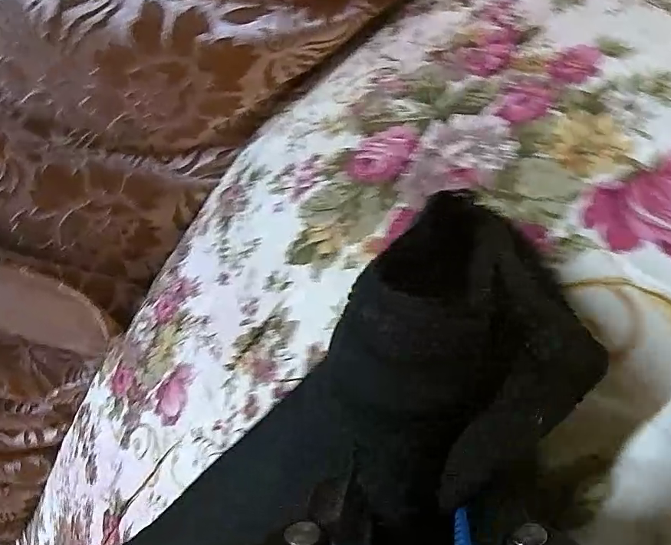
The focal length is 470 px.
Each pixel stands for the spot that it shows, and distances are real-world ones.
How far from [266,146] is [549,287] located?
1.204 feet

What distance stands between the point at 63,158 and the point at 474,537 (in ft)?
1.764

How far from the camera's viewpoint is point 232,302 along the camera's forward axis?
0.358 meters

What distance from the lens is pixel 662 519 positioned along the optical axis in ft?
0.298

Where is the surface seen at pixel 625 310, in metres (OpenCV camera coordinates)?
(0.094, 0.011, 0.134)

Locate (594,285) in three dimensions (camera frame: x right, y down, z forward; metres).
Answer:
(0.090, 0.003, 0.148)

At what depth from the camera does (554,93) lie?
21.9 centimetres

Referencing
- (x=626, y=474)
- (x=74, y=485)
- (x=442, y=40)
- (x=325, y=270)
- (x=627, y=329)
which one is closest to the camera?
(x=626, y=474)

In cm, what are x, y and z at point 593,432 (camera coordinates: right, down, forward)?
(7.6, 4.7, 12.0)

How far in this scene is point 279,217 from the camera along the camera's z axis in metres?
0.363

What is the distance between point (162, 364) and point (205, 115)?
0.268m

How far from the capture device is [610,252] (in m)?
0.149

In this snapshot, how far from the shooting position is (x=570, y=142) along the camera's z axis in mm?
193

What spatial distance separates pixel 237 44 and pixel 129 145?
18.4cm

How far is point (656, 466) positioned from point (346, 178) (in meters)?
0.262

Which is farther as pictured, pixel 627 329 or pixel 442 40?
pixel 442 40

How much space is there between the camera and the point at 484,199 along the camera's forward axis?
22.0 cm

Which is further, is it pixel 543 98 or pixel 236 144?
pixel 236 144

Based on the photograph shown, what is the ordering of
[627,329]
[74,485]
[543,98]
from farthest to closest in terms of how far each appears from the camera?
1. [74,485]
2. [543,98]
3. [627,329]

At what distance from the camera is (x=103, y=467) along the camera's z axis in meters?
0.418

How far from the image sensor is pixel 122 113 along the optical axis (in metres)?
0.459

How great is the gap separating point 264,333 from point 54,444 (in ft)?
1.821

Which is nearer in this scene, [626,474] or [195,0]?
[626,474]
